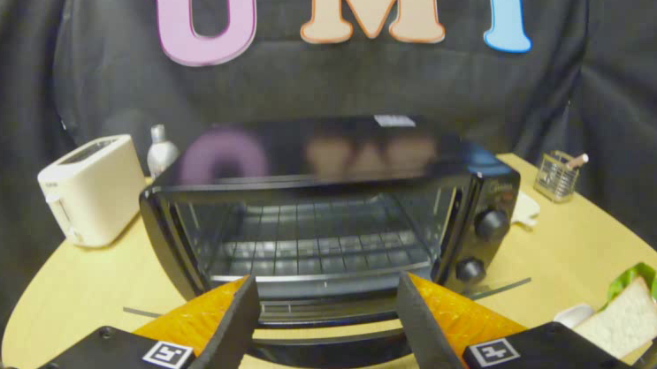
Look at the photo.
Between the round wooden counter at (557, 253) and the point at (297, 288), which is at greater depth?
The round wooden counter at (557, 253).

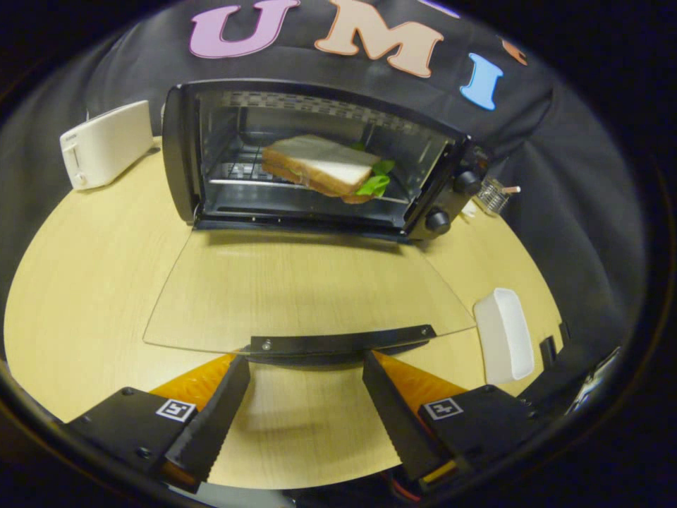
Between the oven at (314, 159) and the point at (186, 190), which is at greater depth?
The oven at (314, 159).

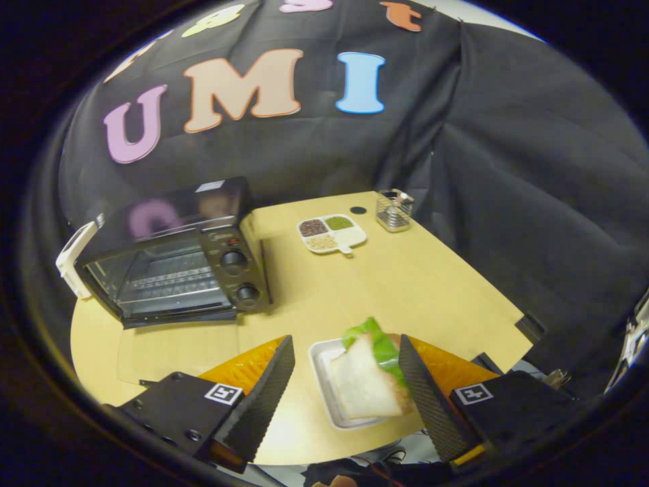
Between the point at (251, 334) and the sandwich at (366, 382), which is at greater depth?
The point at (251, 334).

